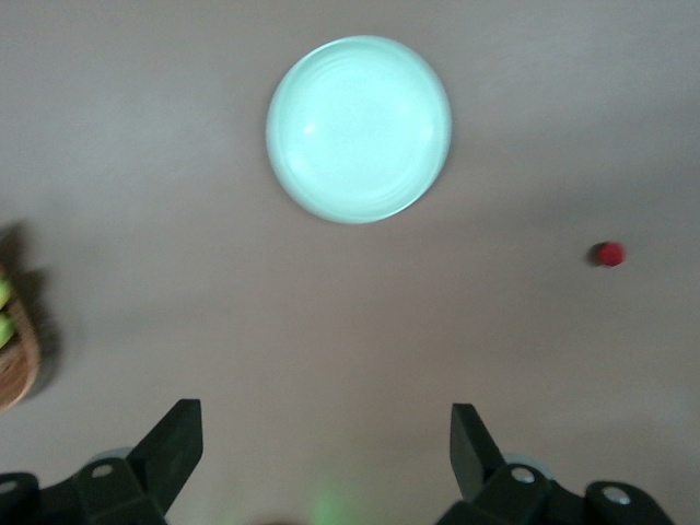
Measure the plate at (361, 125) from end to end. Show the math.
Physical size ≈ 20.2 cm
Endpoints: (358, 36), (358, 222)
Size in the image = 222 − 36 = 186 px
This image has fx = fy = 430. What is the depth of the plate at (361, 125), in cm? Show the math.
Distance = focal length × physical size / size in the image = 430 × 20.2 / 186 = 46.7 cm
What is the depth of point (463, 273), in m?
0.556
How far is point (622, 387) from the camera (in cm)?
61.7
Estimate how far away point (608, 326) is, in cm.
58.6
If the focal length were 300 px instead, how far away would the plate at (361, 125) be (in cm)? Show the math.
Distance = focal length × physical size / size in the image = 300 × 20.2 / 186 = 32.6 cm
